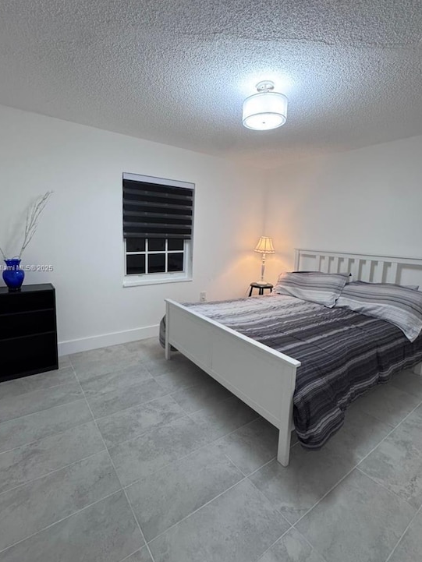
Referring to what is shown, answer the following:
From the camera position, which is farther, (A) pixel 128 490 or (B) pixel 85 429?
(B) pixel 85 429

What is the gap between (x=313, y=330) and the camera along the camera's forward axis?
7.44ft

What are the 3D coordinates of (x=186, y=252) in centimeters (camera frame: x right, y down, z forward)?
(-36, -42, 379)

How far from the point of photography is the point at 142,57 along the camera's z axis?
62.7 inches

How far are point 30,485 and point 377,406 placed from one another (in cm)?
249

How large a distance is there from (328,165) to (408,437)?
9.93 feet

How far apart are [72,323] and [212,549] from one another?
239 centimetres

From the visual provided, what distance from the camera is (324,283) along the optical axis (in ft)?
10.6

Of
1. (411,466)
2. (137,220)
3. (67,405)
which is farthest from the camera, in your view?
(137,220)

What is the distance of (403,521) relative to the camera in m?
1.40

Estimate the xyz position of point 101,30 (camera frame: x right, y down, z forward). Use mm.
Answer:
(-605, -1378, 1381)

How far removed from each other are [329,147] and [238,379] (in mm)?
2891

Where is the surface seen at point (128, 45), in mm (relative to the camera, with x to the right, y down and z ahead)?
(-489, -1392, 1493)

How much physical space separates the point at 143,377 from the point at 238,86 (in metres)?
2.57

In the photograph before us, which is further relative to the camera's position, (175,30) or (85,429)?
(85,429)

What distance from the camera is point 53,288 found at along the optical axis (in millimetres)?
2529

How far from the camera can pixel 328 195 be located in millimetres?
3563

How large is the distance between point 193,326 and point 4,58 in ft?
7.74

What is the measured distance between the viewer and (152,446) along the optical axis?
69.5 inches

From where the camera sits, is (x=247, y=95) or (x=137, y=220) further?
(x=137, y=220)

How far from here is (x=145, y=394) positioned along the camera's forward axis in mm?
2315

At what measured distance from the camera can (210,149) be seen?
3.34 m

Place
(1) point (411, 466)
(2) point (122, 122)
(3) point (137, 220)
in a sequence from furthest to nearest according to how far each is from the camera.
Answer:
(3) point (137, 220) → (2) point (122, 122) → (1) point (411, 466)
